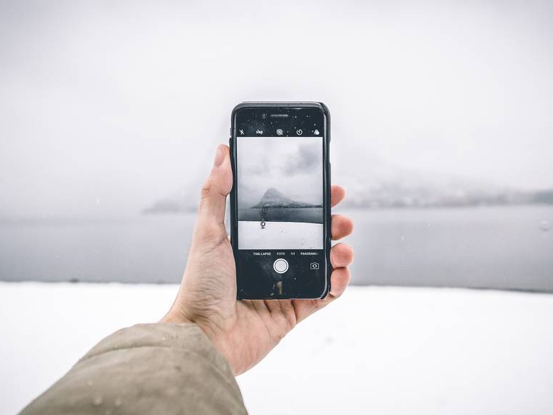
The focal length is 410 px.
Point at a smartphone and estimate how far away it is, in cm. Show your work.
Pixel: (281, 199)
Edges: (280, 101), (281, 298)
Size in the image = √((281 - 280)² + (298 - 101)²) = 197 px
Real size ≈ 14.0 cm
Distance = focal length × real size / size in the image = 410 × 14.0 / 197 = 29.1 cm
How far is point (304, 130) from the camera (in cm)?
29.4
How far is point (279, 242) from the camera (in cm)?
29.0
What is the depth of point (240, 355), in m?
0.290
